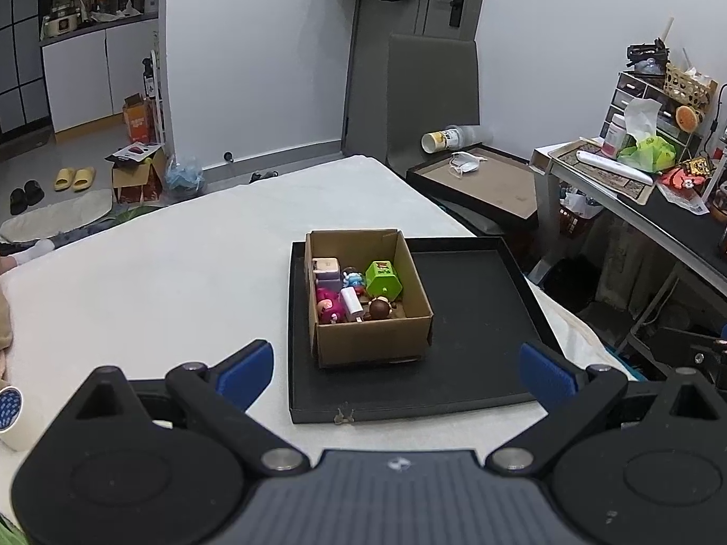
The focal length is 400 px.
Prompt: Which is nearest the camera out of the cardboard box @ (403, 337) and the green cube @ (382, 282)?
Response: cardboard box

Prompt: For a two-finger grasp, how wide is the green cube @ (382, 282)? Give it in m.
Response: 0.051

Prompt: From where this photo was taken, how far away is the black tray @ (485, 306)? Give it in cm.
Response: 66.7

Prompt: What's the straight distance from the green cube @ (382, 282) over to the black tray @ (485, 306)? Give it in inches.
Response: 7.5

